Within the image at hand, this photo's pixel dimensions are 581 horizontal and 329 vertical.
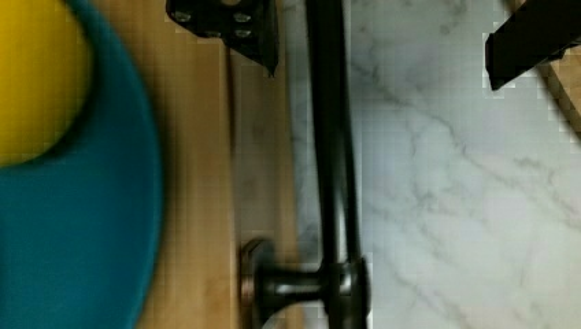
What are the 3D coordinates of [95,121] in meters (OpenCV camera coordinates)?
(-0.097, -0.019, 0.205)

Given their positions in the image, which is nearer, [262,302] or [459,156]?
[262,302]

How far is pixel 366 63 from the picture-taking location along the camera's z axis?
0.315m

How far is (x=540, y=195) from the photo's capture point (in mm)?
283

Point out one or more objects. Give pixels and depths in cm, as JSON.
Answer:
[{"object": "handle", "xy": [336, 137], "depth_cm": 22.6}]

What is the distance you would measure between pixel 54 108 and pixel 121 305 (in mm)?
89

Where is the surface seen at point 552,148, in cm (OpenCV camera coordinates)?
(17.1, -0.8, 28.3)

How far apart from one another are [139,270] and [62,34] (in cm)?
10.3

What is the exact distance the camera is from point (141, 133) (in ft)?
0.608

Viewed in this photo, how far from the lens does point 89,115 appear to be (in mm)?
206

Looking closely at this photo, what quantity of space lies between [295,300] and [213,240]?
60 millimetres

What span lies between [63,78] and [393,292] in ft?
0.798

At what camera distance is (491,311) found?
0.285 metres

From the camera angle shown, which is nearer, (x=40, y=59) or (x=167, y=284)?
(x=40, y=59)

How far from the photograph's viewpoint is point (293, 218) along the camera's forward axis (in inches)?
12.15

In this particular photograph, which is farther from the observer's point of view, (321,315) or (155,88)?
(321,315)

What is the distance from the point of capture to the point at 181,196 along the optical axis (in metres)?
0.199

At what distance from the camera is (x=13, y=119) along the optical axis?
164 mm
